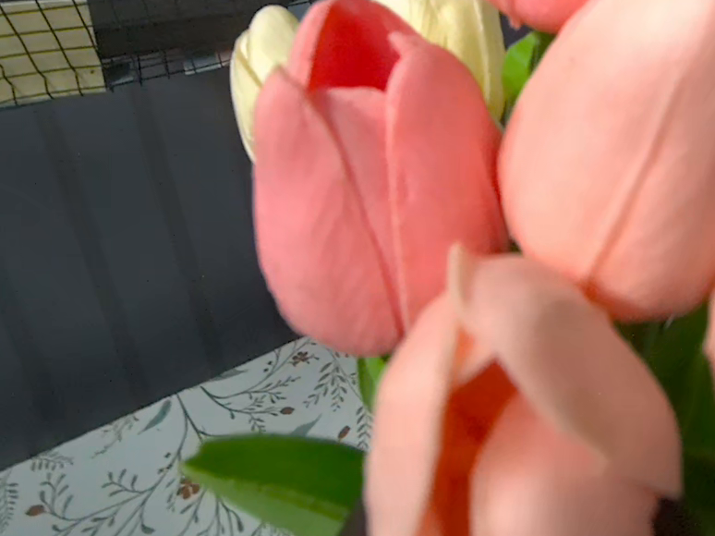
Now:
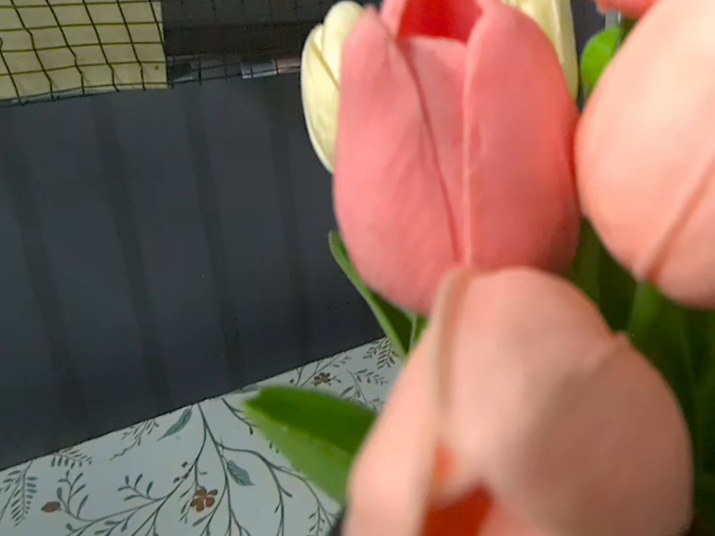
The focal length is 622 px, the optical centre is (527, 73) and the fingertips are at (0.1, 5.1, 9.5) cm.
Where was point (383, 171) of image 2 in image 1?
[309, 231]
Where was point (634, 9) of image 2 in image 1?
[546, 27]
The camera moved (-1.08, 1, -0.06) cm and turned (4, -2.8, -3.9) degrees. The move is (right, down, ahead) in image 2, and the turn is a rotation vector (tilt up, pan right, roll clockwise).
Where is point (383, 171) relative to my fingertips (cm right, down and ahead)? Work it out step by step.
Same point in image 1: (309, 231)
Lens distortion: small
Corrected for the turn = (309, 231) rotated by (-4, 2.8, 3.9) degrees = (327, 261)
Disparity in y = 261 - 171 = 90 px
Pixels from centre = 261 - 73 = 188 px
Depth = (focal length * move down - pixels from centre * move ahead) / disparity = (622 * 1 - 188 * (-0.06)) / 90 = (622 - (-11.28)) / 90 = 633.28 / 90 = 7.0 cm
Right of the camera = (x - centre x) * depth / focal length = (383 - 527) * 7.0 / 622 = -1.6 cm
Down from the camera = (y - centre y) * depth / focal length = (171 - 73) * 7.0 / 622 = 1.1 cm
Offset = (right, down, depth) - fingertips = (-1.6, 1.1, 7.0) - (0.1, 5.1, 9.5) = (-1.7, -4.0, -2.5) cm
Between the fingers? no
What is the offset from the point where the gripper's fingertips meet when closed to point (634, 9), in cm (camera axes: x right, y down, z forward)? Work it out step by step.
Same point in image 1: (546, 27)
Lens distortion: small
Corrected for the turn = (546, 27) rotated by (-4, 2.8, 3.9) degrees = (578, 73)
Disparity in y = 73 - 9 = 64 px
Pixels from centre = 73 - 73 = 0 px
Depth = (focal length * move down - pixels from centre * move ahead) / disparity = (622 * 1 - 0 * (-0.06)) / 64 = (622 - 0) / 64 = 622 / 64 = 9.7 cm
Right of the camera = (x - centre x) * depth / focal length = (634 - 527) * 9.7 / 622 = 1.7 cm
Down from the camera = (y - centre y) * depth / focal length = (9 - 73) * 9.7 / 622 = -1.0 cm
Offset = (right, down, depth) - fingertips = (1.7, -1.0, 9.7) - (0.1, 5.1, 9.5) = (1.6, -6.1, 0.2) cm
Between the fingers? no
